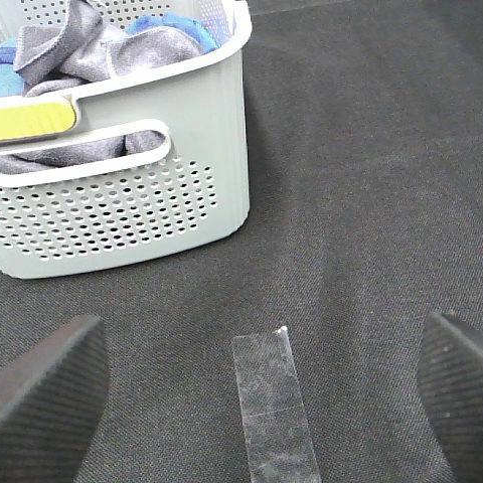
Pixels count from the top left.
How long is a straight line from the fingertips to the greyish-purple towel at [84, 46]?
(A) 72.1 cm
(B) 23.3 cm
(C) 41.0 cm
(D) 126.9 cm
C

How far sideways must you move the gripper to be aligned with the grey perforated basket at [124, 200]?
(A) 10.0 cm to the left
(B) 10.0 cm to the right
A

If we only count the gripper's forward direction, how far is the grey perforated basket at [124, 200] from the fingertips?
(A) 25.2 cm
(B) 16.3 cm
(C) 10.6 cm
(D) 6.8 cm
A

